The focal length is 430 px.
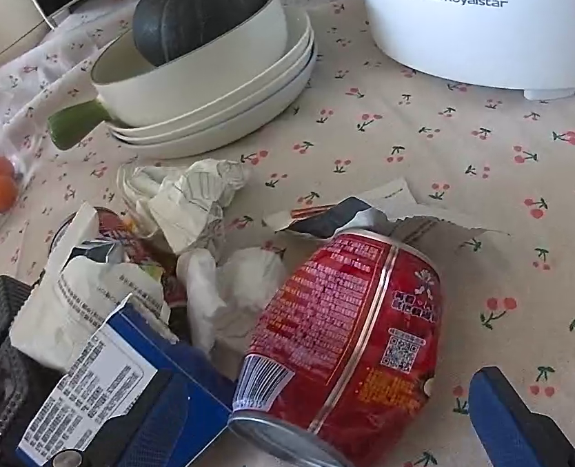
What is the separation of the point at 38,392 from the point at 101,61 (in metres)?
0.251

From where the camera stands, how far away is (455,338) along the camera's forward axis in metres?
0.159

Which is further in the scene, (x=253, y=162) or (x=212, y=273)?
(x=253, y=162)

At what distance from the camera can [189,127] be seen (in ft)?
0.837

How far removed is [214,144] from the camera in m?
0.276

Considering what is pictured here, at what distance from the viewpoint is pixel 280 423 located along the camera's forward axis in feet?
0.374

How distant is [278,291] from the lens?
0.512 feet

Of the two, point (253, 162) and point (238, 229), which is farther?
point (253, 162)

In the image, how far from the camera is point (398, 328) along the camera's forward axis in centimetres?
13.6

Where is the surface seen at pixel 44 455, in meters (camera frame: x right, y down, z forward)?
(-0.103, 0.088, 0.136)

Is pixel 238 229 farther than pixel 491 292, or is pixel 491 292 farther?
pixel 238 229

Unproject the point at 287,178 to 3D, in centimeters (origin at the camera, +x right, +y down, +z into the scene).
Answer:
(0.0, -3.3, 25.2)

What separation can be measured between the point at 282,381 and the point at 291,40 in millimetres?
236

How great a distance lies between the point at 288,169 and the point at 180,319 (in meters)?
0.124

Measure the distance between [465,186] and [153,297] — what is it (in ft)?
0.533

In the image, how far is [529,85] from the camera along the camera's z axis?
229mm

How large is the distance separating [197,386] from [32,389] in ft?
0.295

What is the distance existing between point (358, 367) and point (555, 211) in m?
0.135

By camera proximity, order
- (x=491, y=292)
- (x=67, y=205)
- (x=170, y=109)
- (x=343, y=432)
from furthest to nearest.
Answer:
(x=67, y=205) > (x=170, y=109) > (x=491, y=292) > (x=343, y=432)

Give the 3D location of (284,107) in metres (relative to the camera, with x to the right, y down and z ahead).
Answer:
(-0.003, -0.087, 0.284)

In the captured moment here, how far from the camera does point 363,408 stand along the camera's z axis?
0.122 meters

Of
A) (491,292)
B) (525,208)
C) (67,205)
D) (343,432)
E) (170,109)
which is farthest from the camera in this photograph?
(67,205)

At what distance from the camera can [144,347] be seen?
5.29 inches
